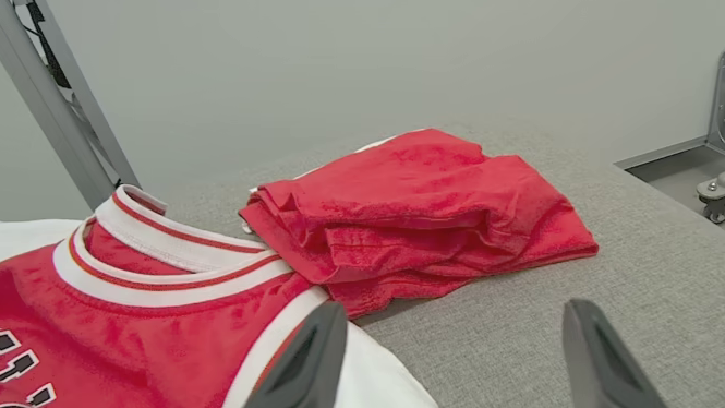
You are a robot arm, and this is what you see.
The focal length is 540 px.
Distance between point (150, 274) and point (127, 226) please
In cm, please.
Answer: 3.2 centimeters.
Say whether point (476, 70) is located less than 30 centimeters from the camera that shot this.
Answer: No.
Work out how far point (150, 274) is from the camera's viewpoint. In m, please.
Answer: 0.291 meters.
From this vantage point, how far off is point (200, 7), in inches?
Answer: 25.7 inches.
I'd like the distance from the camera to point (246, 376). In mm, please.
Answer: 220 millimeters.
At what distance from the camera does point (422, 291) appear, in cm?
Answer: 26.5 centimeters.
